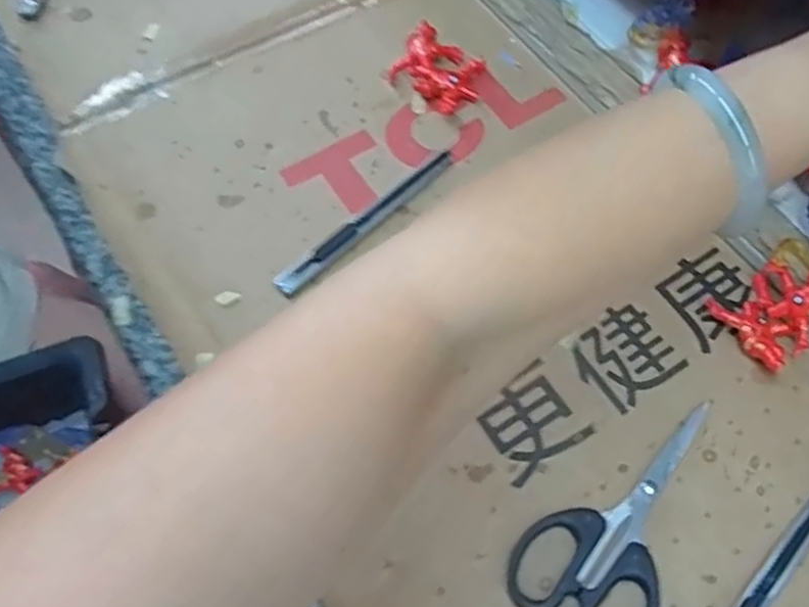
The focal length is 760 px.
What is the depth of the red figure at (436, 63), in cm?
46.8
